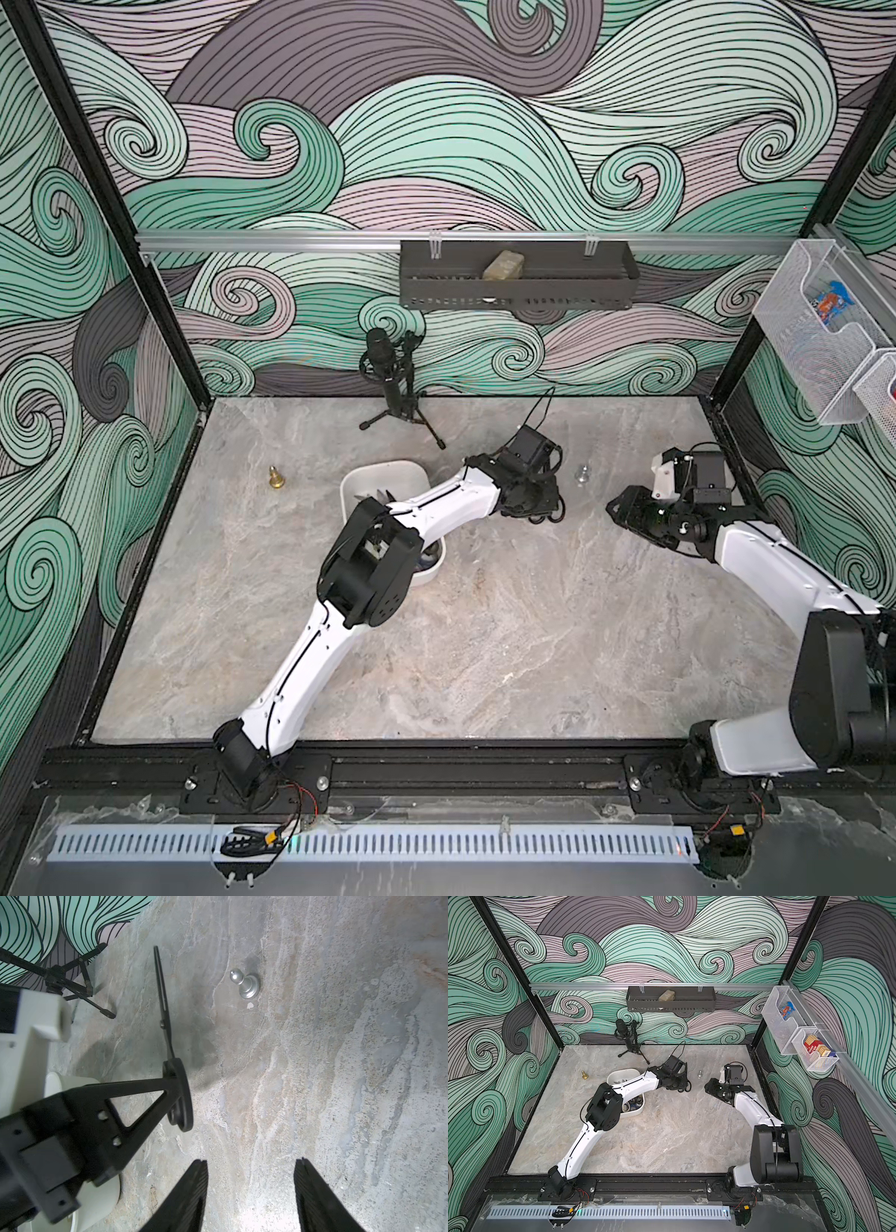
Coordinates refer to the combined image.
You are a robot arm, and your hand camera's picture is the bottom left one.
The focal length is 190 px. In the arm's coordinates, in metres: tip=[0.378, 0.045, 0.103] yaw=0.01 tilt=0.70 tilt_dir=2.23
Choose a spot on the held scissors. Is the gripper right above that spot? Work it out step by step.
Held scissors: pixel (184, 1098)
Going straight down, the gripper lands at: (295, 1124)
Error right in the image ≈ -0.097 m
Error up in the image ≈ 0.024 m
Image right, in the arm's axes = (cos(yaw), sin(yaw)) = (cos(0.01), sin(0.01)) = (1.000, 0.010)
Image up, in the arm's axes = (-sin(yaw), cos(yaw)) = (-0.010, 1.000)
Move = error right * image right + error up * image up = -0.097 * (1.000, 0.010) + 0.024 * (-0.010, 1.000) = (-0.097, 0.023) m
Target = tip + move = (0.378, 0.045) + (-0.097, 0.023) = (0.281, 0.068) m
Length of the move = sqrt((-0.097)^2 + 0.023^2) = 0.100 m
Lined up (within 0.02 m)? 0.100 >= 0.02, so no
